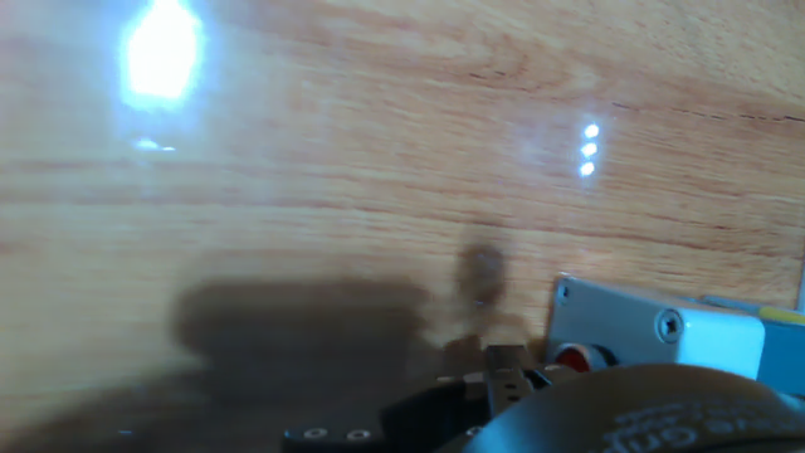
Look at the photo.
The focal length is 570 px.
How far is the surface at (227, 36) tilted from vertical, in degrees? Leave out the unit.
90
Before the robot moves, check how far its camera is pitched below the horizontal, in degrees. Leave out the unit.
70
